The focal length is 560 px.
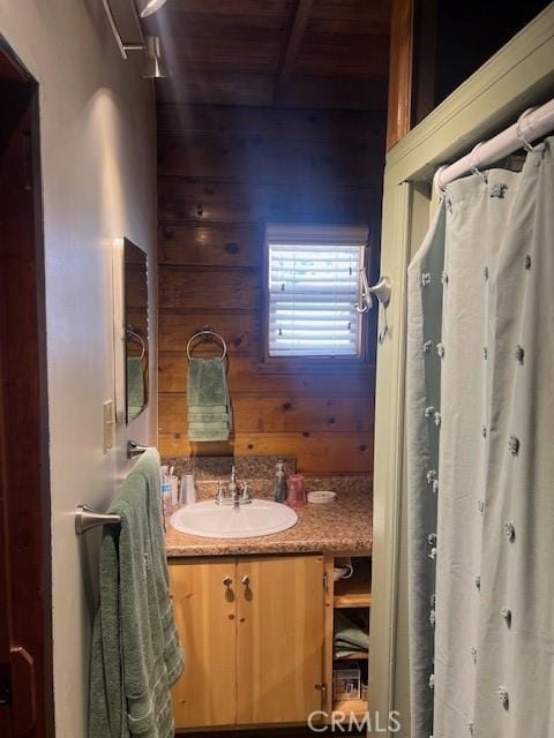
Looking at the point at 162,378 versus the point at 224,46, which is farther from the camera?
the point at 162,378

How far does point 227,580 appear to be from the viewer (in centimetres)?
203

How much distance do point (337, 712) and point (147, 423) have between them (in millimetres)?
1346

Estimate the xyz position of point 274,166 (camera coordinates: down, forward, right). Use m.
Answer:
(-0.90, 2.46, -0.01)

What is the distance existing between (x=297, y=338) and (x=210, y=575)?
1086 millimetres

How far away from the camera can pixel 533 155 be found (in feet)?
2.51

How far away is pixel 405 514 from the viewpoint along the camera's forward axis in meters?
1.37

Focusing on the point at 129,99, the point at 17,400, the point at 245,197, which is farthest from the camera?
the point at 245,197

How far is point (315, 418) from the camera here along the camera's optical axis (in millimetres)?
2551

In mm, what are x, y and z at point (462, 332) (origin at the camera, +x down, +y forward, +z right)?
(-66, 1014, 338)

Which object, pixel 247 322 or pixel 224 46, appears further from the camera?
pixel 247 322

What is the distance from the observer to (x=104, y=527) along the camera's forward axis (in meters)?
1.17

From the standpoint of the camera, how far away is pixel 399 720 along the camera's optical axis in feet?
4.56

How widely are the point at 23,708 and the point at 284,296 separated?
75.3 inches

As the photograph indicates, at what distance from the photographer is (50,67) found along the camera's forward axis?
2.98 feet

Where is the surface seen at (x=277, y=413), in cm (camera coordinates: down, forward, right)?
(20, 253, 0)

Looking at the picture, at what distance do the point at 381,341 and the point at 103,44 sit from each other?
1.00 metres

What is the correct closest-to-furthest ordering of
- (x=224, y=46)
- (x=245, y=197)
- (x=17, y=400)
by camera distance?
(x=17, y=400), (x=224, y=46), (x=245, y=197)

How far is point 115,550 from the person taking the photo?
1.17m

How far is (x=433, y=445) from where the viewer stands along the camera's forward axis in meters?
1.20

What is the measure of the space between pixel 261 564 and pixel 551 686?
1406mm

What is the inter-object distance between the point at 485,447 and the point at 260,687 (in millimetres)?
1643

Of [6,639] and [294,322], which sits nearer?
[6,639]
